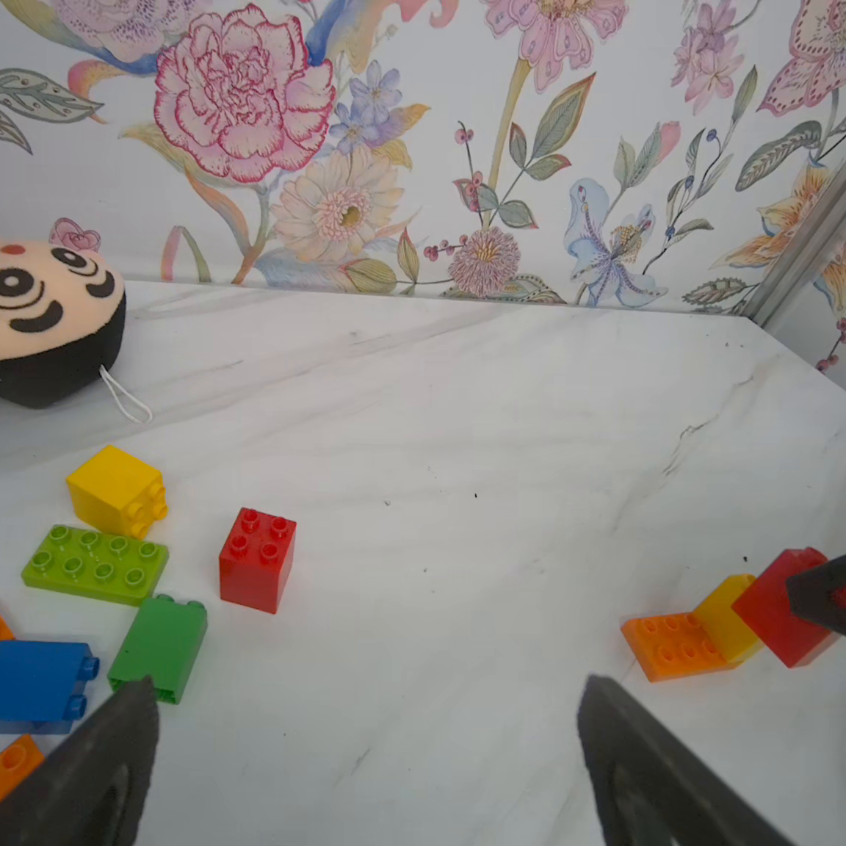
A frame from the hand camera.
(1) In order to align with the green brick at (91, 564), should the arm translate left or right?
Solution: left
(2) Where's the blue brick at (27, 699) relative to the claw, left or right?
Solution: left
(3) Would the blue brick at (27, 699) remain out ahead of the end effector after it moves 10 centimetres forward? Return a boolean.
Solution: false
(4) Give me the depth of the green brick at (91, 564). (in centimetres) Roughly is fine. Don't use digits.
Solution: twenty-six centimetres
